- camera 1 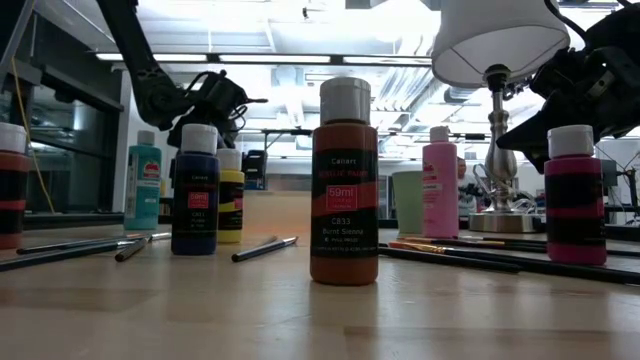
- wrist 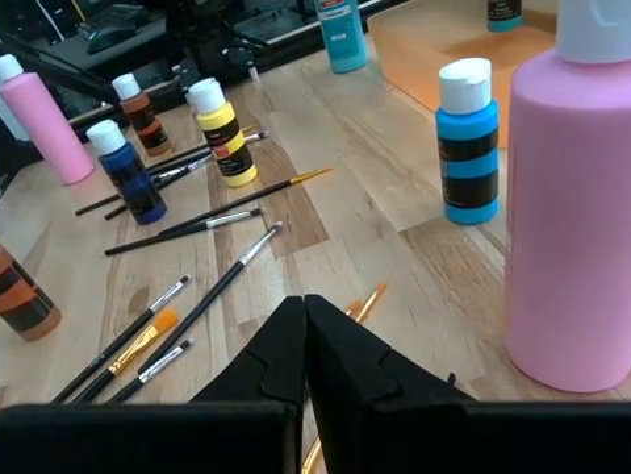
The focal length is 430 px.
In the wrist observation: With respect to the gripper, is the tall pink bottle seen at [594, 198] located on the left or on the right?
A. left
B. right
B.
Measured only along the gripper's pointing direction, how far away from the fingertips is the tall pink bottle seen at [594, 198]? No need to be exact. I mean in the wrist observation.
1 inch
